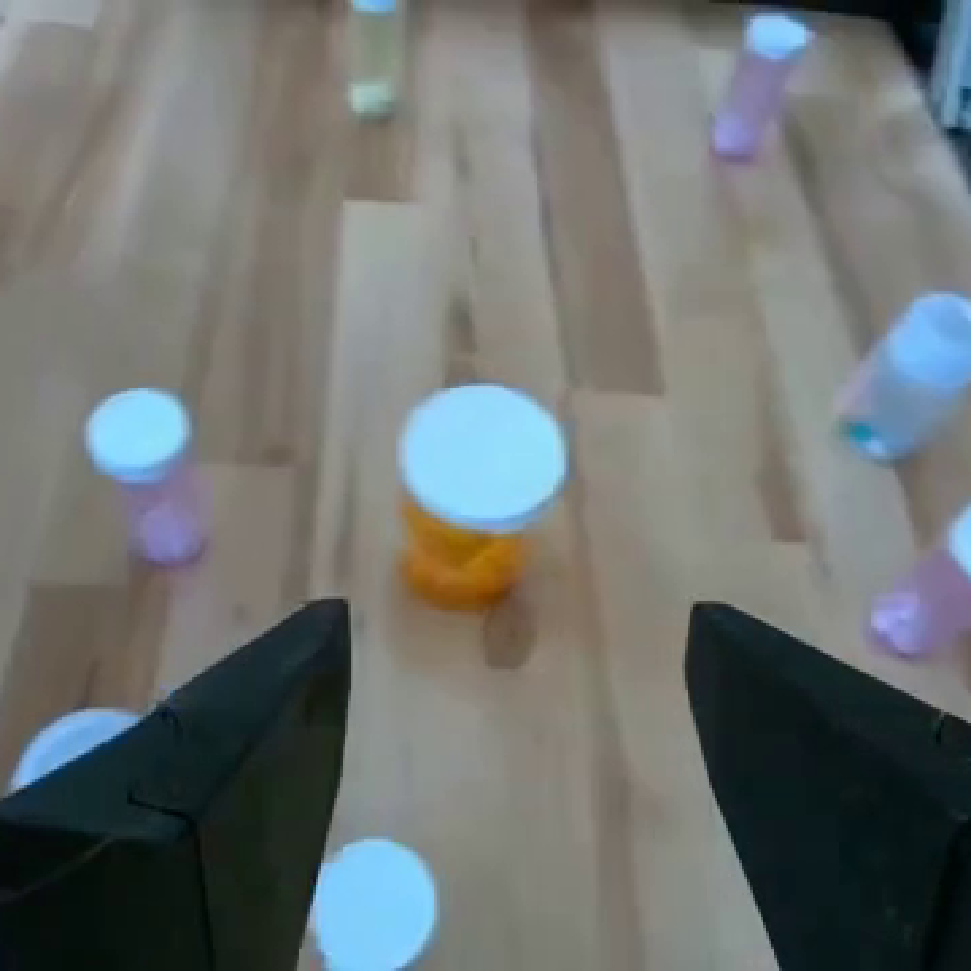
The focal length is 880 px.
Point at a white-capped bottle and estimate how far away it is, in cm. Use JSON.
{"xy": [939, 349], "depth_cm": 29.1}
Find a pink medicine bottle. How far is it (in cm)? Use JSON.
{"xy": [783, 49], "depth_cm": 37.7}
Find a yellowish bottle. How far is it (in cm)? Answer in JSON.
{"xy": [370, 52], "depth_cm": 39.2}
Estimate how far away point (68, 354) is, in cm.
32.3
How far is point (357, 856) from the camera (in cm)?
18.4
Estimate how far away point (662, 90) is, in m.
0.45
